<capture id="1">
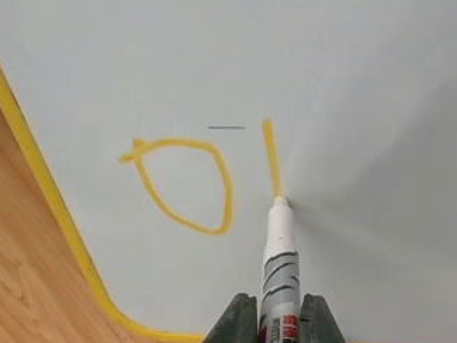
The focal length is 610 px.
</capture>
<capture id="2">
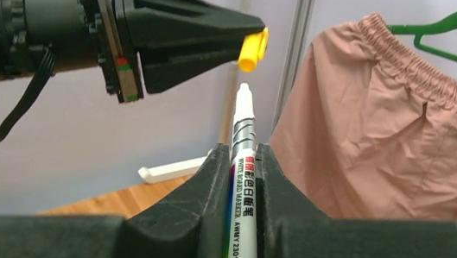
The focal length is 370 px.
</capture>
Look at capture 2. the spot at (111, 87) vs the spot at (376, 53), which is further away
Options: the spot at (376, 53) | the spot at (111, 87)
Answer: the spot at (376, 53)
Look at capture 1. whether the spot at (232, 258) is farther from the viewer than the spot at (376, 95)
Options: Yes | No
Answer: Yes
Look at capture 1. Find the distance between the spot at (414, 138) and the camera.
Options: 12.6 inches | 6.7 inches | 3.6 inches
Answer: 6.7 inches
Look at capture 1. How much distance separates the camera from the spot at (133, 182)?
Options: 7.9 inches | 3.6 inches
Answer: 7.9 inches
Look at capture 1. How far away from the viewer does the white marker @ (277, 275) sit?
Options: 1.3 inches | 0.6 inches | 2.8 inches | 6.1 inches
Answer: 6.1 inches
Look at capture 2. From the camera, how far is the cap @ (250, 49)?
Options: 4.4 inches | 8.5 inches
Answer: 8.5 inches
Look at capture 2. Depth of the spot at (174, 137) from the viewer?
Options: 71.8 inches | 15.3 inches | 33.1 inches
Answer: 33.1 inches
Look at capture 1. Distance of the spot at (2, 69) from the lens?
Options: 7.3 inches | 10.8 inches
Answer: 7.3 inches
